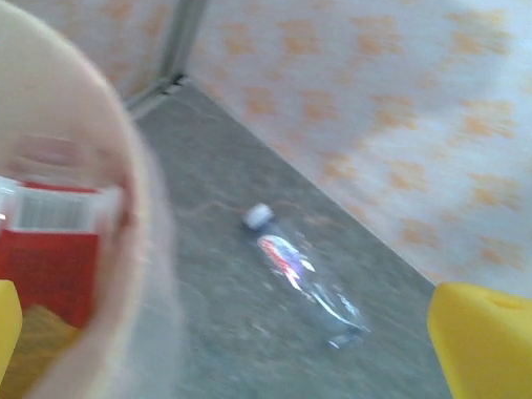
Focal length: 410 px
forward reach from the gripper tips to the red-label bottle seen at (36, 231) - 6 cm
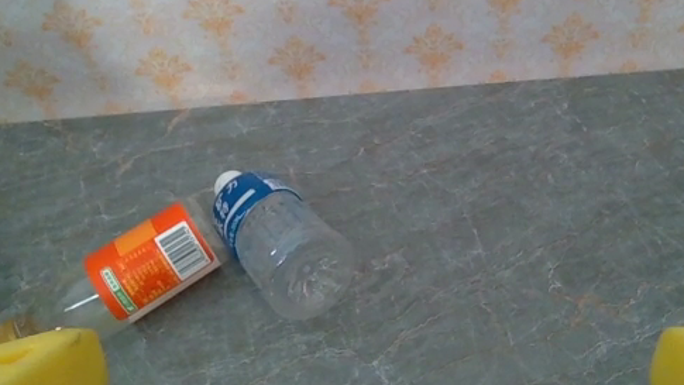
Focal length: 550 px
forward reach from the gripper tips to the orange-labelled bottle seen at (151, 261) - 24 cm
